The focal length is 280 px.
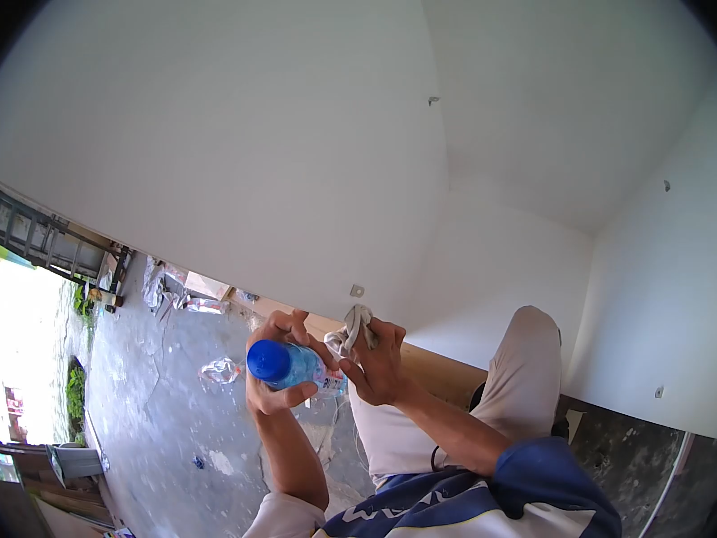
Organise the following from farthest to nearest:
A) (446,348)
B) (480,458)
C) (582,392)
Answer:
1. (446,348)
2. (582,392)
3. (480,458)

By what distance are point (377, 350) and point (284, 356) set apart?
0.536 ft

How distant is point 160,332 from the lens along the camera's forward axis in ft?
3.75

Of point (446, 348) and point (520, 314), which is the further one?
point (446, 348)

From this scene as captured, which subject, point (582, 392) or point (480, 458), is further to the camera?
point (582, 392)

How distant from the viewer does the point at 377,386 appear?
0.37 m

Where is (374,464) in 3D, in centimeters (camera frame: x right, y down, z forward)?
(3.3, 43.2, 50.3)

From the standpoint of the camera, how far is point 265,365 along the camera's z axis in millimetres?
238

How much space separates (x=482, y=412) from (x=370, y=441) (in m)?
0.27

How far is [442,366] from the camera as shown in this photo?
680 mm

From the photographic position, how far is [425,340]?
66.6cm

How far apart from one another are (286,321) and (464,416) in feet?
1.02

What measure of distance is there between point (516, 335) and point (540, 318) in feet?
0.18

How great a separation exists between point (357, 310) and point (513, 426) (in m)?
0.33

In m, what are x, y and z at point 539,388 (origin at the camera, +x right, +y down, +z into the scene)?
(0.302, 0.195, 0.358)

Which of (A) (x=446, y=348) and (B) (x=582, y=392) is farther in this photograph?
(A) (x=446, y=348)

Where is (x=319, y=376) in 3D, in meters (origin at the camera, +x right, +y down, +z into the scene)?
(-0.049, 0.132, 0.321)

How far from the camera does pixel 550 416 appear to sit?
1.142 ft

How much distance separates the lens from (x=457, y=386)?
2.187ft

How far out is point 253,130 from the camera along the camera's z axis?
1214 mm

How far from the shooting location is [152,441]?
98.8 centimetres

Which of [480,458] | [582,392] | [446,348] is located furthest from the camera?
[446,348]

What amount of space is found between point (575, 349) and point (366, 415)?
551 millimetres
